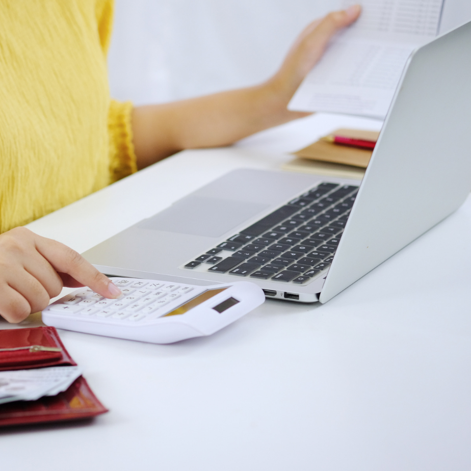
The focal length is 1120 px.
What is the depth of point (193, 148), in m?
1.400
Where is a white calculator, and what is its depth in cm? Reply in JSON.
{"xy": [154, 310], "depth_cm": 82.3}
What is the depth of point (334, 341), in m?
0.824
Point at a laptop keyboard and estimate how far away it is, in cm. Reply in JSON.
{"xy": [286, 238], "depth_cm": 98.4}
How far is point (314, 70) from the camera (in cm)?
134.3
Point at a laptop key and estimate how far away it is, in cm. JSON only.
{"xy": [270, 220], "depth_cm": 104.1}
